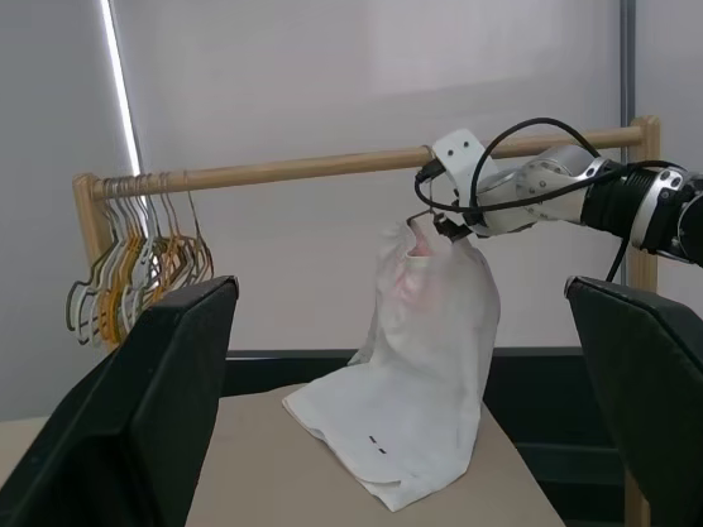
How far from the camera would you say the wooden rail near (330,163) is? [inches]
27.8

How do point (433,483) and point (110,499) compare, which is closer to the camera?
point (110,499)

how far is the wooden rail near (330,163) from the shorts near (425,357) in real life
[inches]
11.7

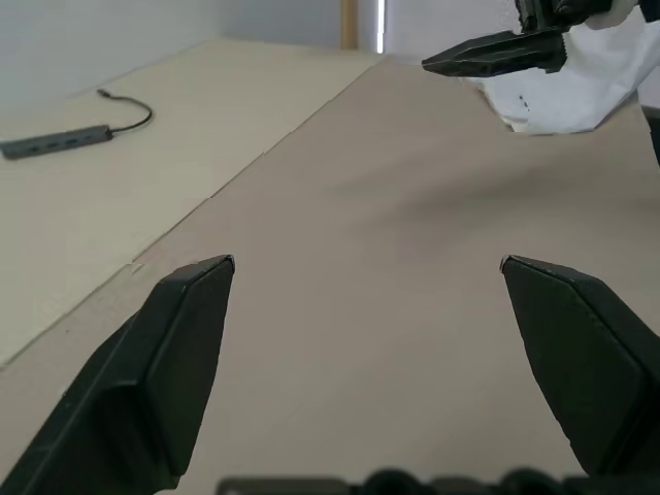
How far from the camera would you say point (356,28) is? [inches]
31.7

How do point (553,335) and point (501,44) compare, which is closer to the camera?
point (553,335)

how far is point (207,376) from point (130,256) in real life
[inches]
11.6

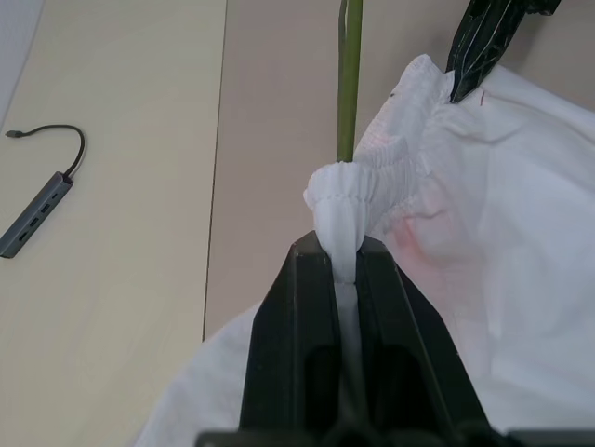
How far from the camera would you say point (535,340) is? [inches]
8.2

How do point (18,225) and the gathered waistband near (346,199) compare, which is closer to the camera?
gathered waistband near (346,199)

how far is the gathered waistband near (346,199) from point (218,46) in real life
[inches]
17.2

